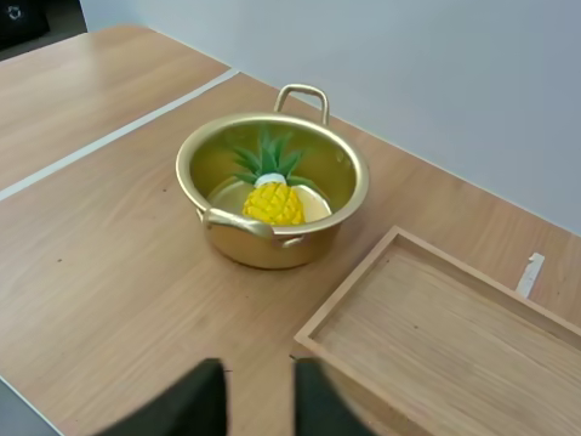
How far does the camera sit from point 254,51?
630 mm

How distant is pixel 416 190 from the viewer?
20.31 inches

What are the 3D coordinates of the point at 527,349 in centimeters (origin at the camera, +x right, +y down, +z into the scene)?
(19.3, 10.7, 36.7)

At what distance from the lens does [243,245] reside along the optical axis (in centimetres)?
38.6

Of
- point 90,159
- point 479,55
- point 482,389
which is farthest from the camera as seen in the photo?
point 90,159

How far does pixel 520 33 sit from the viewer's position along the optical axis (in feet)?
1.387

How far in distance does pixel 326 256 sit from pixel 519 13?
0.902 ft

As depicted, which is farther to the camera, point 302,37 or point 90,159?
point 302,37

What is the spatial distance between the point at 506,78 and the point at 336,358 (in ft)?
1.039

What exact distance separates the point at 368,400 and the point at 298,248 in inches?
5.21

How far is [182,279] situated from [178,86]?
12.35 inches

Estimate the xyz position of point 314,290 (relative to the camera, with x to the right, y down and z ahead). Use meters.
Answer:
(0.021, 0.063, 0.403)

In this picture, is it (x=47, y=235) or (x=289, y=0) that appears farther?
(x=289, y=0)

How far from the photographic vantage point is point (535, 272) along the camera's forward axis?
0.441 meters

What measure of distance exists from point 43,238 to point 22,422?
0.546ft

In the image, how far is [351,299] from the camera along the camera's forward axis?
389 mm

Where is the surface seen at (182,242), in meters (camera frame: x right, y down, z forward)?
(-0.097, 0.023, 0.431)

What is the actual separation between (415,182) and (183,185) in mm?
267

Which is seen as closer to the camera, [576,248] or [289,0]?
[576,248]

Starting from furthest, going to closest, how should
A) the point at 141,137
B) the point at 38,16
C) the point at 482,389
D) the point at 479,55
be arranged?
the point at 38,16, the point at 141,137, the point at 479,55, the point at 482,389

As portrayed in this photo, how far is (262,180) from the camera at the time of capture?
42.0 cm

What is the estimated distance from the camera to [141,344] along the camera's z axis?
13.90 inches

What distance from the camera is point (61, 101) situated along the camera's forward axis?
57.3cm
